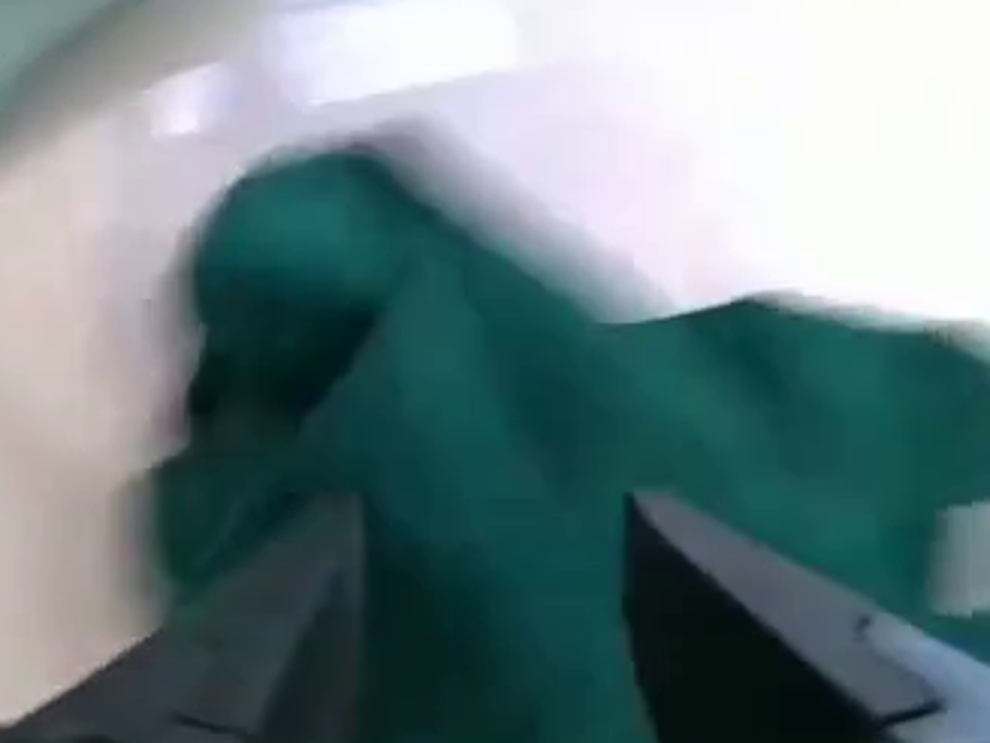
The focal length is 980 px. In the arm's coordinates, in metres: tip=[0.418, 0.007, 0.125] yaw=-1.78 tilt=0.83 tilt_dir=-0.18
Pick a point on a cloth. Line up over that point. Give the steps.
Cloth: pixel (415, 385)
Where the gripper would land: (474, 690)
Error right in the image ≈ -0.013 m
Error up in the image ≈ 0.070 m
Image right, in the arm's axes = (cos(yaw), sin(yaw)) = (cos(-1.78), sin(-1.78)) = (-0.208, -0.978)
Image up, in the arm's axes = (-sin(yaw), cos(yaw)) = (0.978, -0.208)
Move = error right * image right + error up * image up = -0.013 * (-0.208, -0.978) + 0.070 * (0.978, -0.208) = (0.071, -0.002) m
Target = tip + move = (0.418, 0.007) + (0.071, -0.002) = (0.489, 0.005) m
Length of the move = sqrt(0.071^2 + (-0.002)^2) = 0.071 m
Lined up before moving (within 0.02 m)? 0.071 >= 0.02, so no
